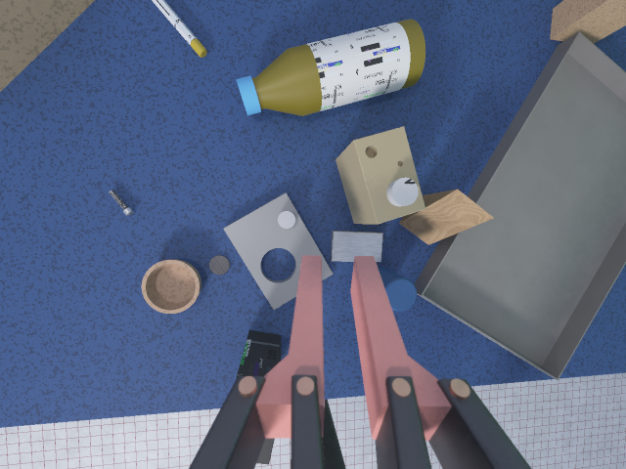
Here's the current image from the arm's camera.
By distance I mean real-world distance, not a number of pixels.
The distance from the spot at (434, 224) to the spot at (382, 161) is 10 centimetres.
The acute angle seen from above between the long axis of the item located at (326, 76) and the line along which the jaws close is 18 degrees.
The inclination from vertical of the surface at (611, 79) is 0 degrees.
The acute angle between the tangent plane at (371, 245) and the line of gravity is 90 degrees.
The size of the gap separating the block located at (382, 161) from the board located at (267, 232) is 5 centimetres.
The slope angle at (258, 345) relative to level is 90 degrees.
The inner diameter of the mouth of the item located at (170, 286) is 4 centimetres.
